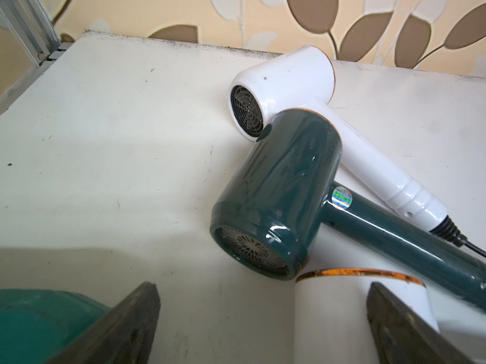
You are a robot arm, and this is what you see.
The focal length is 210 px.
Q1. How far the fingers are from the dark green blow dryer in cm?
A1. 4.8 centimetres

